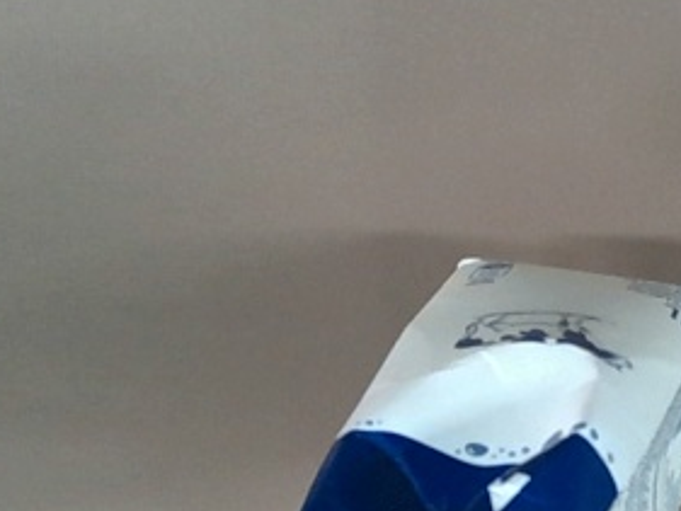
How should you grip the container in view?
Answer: Gently, so it isn't crushed
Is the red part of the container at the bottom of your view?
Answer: The container has no red part there; that part is dark blue.
Compute the depth of the point at (304, 134) in camera coordinates. In cm, please.
Answer: I'd estimate 34.9 cm.
the point at (335, 316) vs the carton seen at (507, 507), which is further away
Answer: The point at (335, 316) lies farther out.
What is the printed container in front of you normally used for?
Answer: Holding a drink such as milk
What's the distance from my viewpoint to the point at (93, 228) in cm?
Answer: Its depth is about 38.4 cm.
Check if the point at (10, 468) is closer to camera than the point at (214, 274).
Answer: nope
